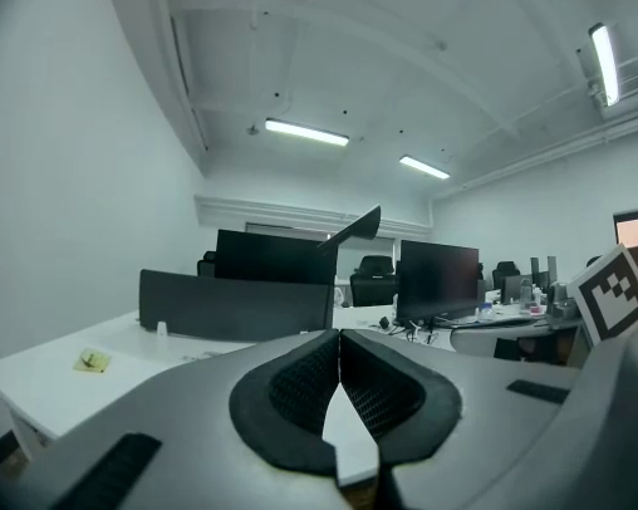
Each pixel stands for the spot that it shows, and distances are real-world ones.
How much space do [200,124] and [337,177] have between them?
112.89 inches

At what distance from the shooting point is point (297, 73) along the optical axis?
6.113 feet

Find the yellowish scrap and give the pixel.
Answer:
[94,362]

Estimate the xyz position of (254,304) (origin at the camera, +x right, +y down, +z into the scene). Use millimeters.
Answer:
(-258, 199, 739)

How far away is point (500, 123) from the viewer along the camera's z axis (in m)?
1.806

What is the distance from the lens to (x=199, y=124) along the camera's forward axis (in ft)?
8.631

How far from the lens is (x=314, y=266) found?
3.238ft

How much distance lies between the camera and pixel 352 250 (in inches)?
167.23

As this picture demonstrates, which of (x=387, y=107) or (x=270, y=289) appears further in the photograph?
(x=387, y=107)

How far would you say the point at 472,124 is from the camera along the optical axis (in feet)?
6.985

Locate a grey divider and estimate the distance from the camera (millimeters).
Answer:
(236,305), 722 millimeters

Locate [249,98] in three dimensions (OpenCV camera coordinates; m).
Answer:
(-1.130, -2.350, 2.282)

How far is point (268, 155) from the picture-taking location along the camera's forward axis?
11.535 feet

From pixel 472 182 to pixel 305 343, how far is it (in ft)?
15.117

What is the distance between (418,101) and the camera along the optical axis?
6.608ft

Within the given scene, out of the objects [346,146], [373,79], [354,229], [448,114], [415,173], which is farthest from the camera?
[415,173]

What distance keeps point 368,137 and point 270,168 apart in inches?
78.56

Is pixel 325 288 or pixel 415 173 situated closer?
pixel 325 288

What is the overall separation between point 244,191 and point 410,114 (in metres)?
3.226
